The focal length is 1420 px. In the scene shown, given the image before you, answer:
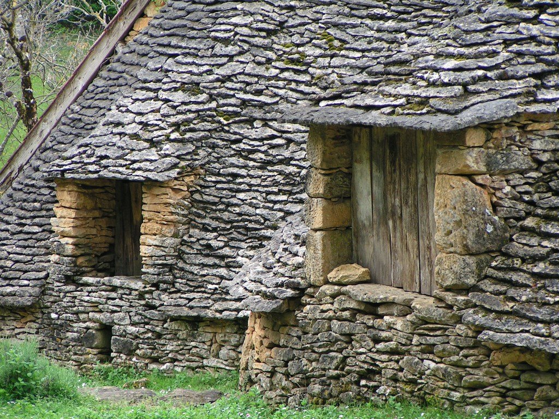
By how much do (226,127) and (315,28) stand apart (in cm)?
176

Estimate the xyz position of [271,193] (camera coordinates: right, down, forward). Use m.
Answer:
(-0.10, -0.20, 17.36)

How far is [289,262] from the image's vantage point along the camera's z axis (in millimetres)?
14008

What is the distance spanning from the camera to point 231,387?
16.2 meters

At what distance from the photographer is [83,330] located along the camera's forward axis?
19.3m

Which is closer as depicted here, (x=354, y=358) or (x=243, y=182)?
(x=354, y=358)

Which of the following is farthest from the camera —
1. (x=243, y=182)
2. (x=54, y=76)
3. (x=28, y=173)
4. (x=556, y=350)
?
(x=54, y=76)

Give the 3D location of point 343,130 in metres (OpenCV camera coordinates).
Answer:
(0.58, -0.72, 12.95)

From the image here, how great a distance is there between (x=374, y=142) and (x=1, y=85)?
36.6ft

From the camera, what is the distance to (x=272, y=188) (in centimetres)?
1733

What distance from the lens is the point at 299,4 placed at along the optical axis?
18812 millimetres

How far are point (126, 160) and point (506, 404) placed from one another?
329 inches

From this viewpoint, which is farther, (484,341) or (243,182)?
(243,182)

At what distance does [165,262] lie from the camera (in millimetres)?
17844

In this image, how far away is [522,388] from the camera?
10336mm

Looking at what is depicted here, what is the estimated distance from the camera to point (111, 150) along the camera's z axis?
1803 centimetres

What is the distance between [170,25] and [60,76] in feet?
64.7

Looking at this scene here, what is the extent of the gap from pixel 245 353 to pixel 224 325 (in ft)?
7.39

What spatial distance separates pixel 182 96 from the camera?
18.2m

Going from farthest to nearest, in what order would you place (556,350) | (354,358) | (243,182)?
(243,182), (354,358), (556,350)

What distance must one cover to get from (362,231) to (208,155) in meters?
5.24

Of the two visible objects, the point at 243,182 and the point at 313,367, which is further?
the point at 243,182

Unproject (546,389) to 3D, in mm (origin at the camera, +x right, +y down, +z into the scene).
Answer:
(1901, 1283, 10117)
